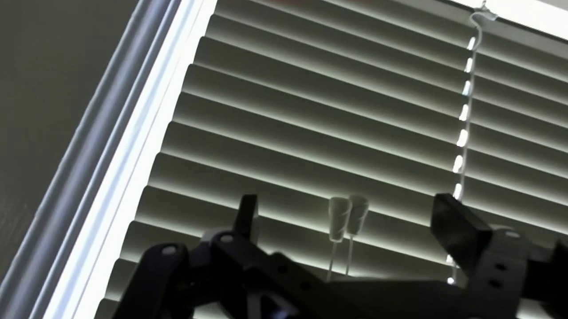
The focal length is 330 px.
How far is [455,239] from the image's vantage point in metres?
0.139

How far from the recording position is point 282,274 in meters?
0.090

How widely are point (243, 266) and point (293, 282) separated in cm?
1.8

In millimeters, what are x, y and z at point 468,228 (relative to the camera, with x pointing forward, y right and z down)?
(129, 72, 26)

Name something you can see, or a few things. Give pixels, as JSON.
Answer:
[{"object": "ladder cord", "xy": [466, 137]}, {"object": "blinds", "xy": [311, 133]}]

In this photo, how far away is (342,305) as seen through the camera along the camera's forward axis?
7.5 centimetres

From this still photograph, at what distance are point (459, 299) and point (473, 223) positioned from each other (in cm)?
5.9

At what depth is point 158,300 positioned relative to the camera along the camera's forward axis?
0.086m

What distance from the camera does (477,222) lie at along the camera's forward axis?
12.8cm

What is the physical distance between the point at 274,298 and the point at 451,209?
0.094 meters

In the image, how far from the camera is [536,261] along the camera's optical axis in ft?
0.362

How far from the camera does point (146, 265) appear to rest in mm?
100

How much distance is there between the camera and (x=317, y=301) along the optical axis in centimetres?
7.8

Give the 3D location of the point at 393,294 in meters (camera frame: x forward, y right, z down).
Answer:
(0.090, 0.030, 0.037)

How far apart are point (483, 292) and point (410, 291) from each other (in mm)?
18
